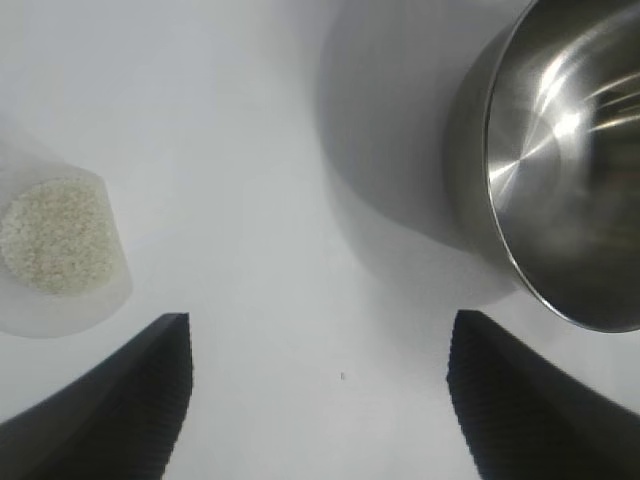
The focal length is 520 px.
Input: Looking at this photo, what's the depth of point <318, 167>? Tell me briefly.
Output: The camera is separated from point <318, 167> by 331 millimetres.
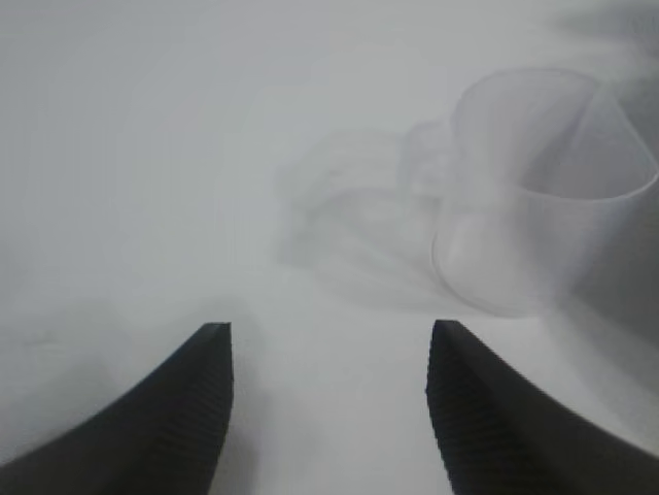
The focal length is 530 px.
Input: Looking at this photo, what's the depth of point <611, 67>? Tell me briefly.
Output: The camera is separated from point <611, 67> by 367 millimetres.
